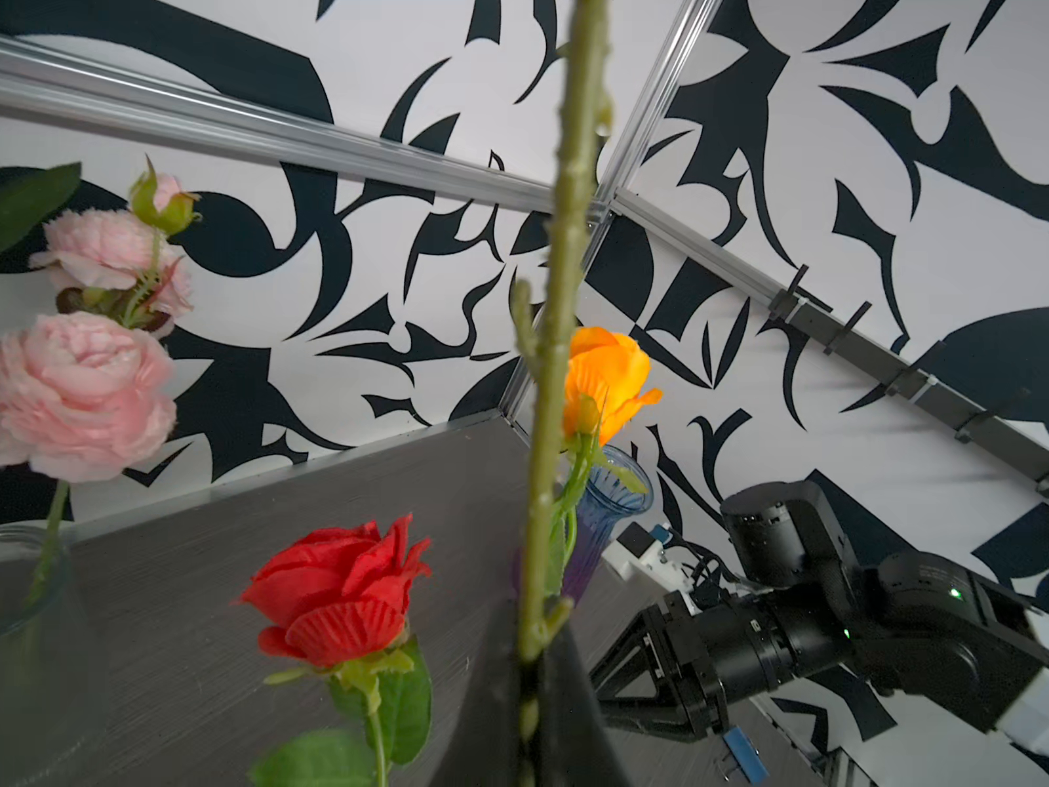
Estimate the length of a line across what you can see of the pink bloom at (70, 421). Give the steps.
Physical size ≈ 7.3 cm
Edges: (62, 315), (75, 481)
Apparent size = sqrt((75 - 62)^2 + (481 - 315)^2) = 167 px
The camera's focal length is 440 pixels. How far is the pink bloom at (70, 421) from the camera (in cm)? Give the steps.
Depth = focal length * physical size / apparent size = 440 * 7.3 / 167 = 19.2 cm
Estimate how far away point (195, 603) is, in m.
0.447
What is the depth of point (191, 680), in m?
0.400
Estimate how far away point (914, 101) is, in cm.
49.5
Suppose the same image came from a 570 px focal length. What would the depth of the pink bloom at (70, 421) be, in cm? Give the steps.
Depth = focal length * physical size / apparent size = 570 * 7.3 / 167 = 24.9 cm
